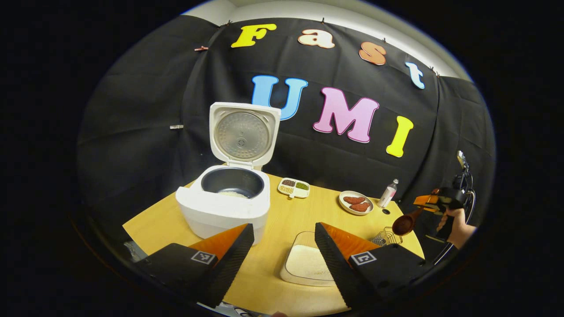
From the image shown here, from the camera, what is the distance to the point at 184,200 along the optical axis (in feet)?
0.820

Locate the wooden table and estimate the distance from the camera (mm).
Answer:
[282,215], 507 mm

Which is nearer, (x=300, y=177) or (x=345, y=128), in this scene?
(x=345, y=128)

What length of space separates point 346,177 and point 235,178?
673mm

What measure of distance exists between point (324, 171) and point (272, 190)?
37.2 centimetres

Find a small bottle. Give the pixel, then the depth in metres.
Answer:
[389, 193], 0.580 metres

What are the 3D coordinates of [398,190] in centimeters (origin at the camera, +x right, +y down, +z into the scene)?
(89.1, 25.6, 78.4)

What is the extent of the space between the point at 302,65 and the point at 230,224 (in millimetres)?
897

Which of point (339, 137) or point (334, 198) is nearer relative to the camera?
point (334, 198)

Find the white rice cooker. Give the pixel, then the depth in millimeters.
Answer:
(224, 207), 268 millimeters

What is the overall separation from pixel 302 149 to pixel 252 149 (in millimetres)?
409

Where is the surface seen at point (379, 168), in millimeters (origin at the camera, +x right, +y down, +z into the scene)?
(642, 55, 766)

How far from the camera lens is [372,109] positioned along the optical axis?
64.3 cm

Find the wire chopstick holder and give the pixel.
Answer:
(387,237)

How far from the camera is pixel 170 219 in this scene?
0.333m

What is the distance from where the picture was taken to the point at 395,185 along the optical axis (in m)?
0.582

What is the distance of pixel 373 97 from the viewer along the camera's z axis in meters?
0.612

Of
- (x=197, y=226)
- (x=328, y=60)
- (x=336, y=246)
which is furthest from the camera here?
(x=328, y=60)

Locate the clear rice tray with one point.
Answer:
(306, 264)

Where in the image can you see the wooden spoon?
(403, 223)

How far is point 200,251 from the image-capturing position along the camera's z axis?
6.8cm

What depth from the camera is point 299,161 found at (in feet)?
2.837

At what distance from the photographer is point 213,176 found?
0.458 metres
